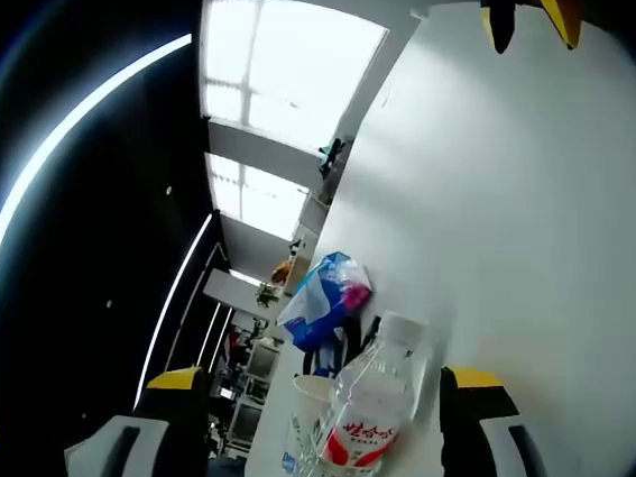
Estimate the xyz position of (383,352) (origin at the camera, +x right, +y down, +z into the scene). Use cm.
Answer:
(4.3, 7.6, 14.1)

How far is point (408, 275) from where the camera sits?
0.24 meters

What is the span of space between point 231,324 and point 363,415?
21.267 ft

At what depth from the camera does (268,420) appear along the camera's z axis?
2.014ft

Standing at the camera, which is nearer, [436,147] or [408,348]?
[408,348]

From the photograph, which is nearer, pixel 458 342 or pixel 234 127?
pixel 458 342

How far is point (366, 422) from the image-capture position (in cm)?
11.8

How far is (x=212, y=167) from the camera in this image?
13.343 feet

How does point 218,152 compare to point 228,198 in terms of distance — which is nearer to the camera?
point 218,152

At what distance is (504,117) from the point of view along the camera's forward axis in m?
0.15

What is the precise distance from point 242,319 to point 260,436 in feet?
18.80

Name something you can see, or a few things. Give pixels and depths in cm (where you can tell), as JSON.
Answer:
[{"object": "clear plastic bottle", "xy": [356, 425]}, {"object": "white table", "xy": [535, 201]}, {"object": "pale cup", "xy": [312, 395], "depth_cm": 17.8}]

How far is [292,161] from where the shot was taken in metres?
3.19

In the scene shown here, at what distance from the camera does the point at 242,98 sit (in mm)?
2421

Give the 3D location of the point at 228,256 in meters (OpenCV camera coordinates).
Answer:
(-2.687, 0.498, 6.754)

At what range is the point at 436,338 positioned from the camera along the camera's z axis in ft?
0.49

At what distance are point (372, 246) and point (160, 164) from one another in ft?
11.53

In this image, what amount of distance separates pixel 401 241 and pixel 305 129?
2.68 metres
